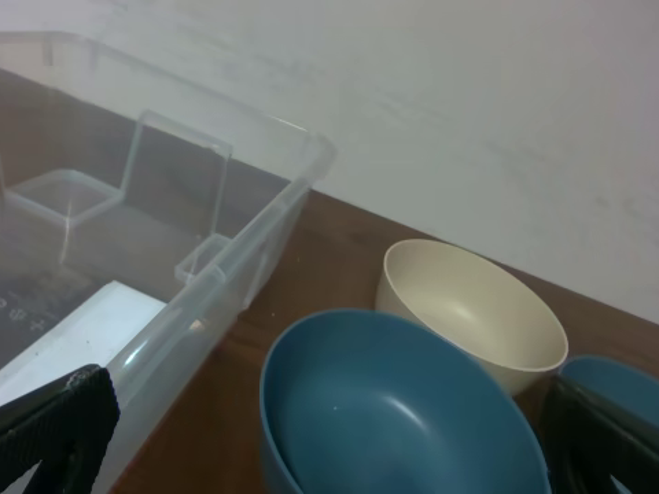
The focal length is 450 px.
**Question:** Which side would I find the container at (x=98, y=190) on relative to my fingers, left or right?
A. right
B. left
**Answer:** B

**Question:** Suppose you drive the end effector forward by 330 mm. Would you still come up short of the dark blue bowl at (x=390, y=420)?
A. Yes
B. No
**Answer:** B

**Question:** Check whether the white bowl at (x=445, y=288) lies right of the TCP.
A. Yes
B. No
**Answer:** A

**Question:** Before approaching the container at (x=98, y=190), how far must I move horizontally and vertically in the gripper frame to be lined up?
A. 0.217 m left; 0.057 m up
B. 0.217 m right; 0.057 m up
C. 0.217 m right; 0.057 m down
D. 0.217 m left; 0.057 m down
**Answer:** D

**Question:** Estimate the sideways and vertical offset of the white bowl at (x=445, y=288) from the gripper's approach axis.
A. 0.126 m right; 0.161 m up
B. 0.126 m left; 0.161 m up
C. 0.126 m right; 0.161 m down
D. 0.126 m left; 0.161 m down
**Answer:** C

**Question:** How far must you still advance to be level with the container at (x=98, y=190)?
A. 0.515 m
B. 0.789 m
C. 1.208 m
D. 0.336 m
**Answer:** D

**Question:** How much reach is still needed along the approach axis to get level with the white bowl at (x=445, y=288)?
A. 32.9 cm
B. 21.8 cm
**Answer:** A

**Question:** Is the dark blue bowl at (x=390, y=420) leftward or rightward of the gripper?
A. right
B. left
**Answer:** A

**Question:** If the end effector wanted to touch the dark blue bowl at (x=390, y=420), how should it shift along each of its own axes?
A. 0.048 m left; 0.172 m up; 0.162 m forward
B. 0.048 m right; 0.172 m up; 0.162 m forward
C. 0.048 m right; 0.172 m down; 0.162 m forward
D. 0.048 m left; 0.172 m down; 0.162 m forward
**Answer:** C

